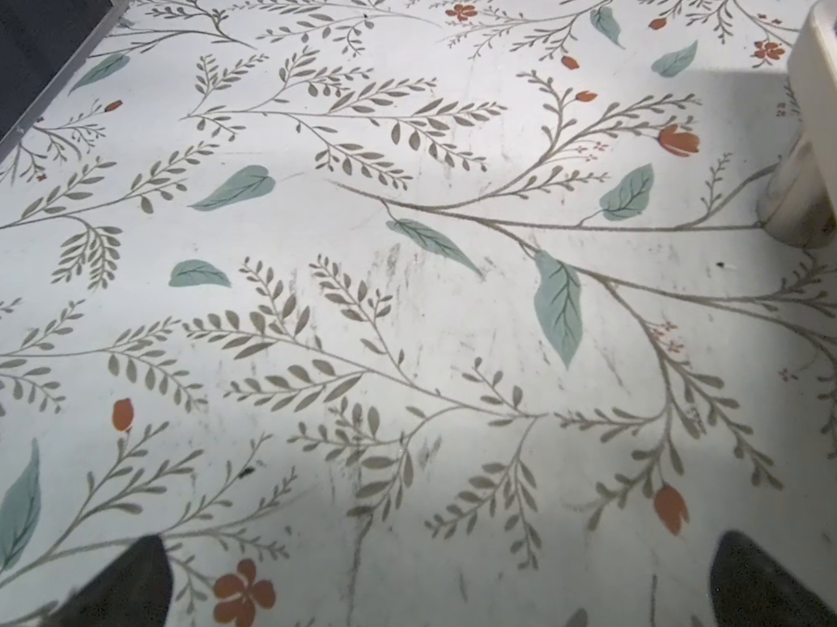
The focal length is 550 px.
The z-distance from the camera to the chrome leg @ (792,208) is 176 mm.
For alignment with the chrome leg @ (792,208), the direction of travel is right.
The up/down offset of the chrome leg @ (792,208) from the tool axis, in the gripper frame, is 21 mm up.
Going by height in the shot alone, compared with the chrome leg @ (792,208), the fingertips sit lower.
